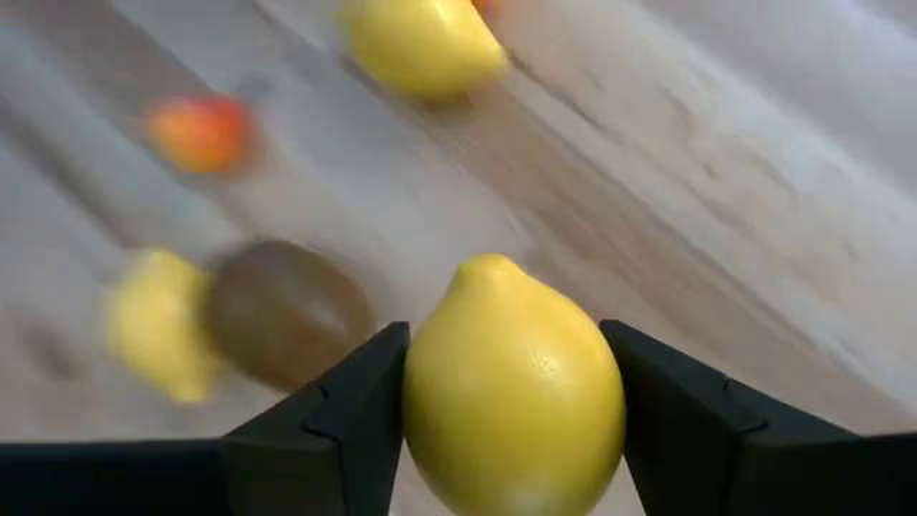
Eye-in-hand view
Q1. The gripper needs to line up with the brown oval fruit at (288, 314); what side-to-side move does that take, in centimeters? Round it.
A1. Looks like 7 centimeters left.

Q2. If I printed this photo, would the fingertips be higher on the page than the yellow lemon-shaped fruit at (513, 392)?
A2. Yep.

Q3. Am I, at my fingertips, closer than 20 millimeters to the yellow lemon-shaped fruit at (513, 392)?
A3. nope

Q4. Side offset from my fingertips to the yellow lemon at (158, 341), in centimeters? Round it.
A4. That's 13 centimeters left.

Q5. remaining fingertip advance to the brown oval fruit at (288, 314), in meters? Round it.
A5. It's 0.05 meters.

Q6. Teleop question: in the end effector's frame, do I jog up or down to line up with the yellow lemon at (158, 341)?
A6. You'd move down.

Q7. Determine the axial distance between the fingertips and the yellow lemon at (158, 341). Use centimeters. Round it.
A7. 5 centimeters.

